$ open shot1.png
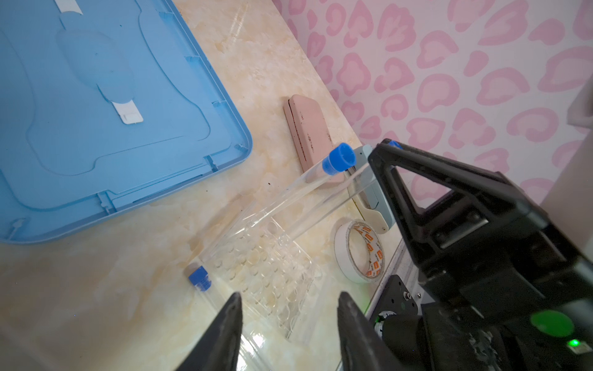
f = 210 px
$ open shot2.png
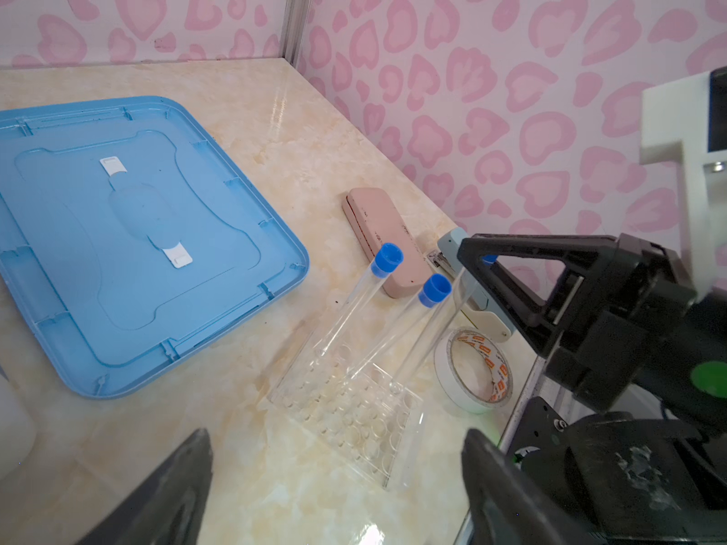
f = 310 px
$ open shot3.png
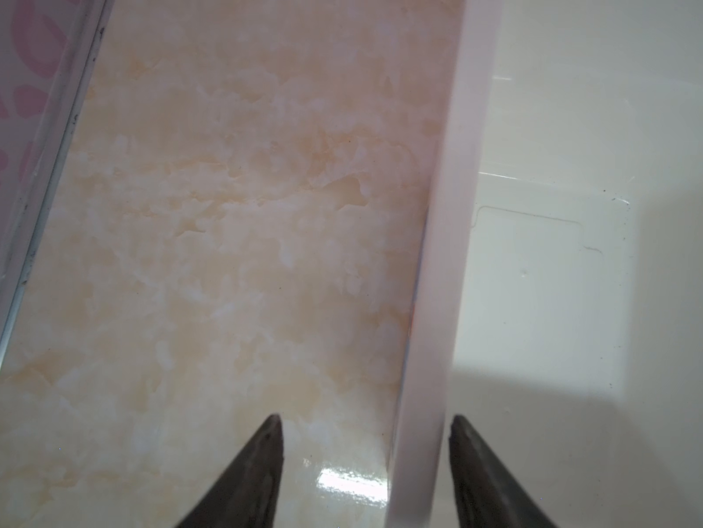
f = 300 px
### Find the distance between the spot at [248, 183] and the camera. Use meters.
Approx. 0.277 m.

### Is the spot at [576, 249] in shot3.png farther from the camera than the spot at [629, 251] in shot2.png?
Yes.

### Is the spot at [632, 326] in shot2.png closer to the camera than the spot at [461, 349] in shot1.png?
Yes.

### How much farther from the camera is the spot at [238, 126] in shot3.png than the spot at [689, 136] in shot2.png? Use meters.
0.139 m.

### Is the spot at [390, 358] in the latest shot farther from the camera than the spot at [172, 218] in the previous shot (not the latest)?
No.

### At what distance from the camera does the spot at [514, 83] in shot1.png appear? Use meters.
Approx. 0.354 m.

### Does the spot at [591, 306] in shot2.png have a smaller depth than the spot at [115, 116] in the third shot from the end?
Yes.

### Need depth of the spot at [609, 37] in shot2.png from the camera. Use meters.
Approx. 0.409 m.

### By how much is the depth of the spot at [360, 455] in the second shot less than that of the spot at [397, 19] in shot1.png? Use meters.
0.143 m.

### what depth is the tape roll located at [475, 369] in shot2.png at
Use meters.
Approx. 0.395 m.

